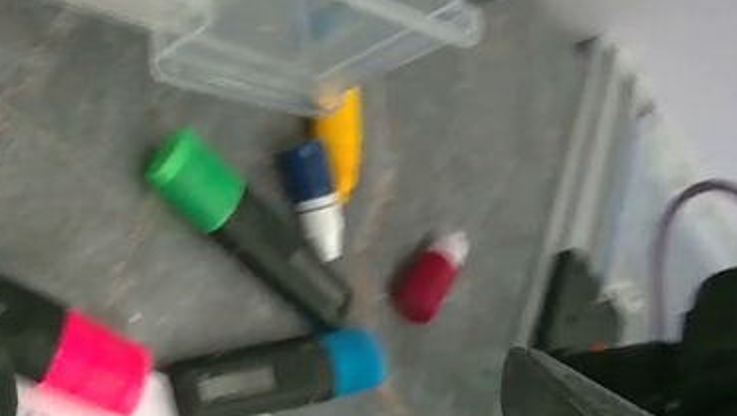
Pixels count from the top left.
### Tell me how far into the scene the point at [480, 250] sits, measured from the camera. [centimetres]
Around 47.3 cm.

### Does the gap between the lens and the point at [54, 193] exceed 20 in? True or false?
False

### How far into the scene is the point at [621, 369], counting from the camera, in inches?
Roughly 17.3 in.

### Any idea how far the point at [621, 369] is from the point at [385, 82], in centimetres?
The distance is about 18.7 cm.

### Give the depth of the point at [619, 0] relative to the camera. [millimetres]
Roughly 653 mm from the viewpoint.

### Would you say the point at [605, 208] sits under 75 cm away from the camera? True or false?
True

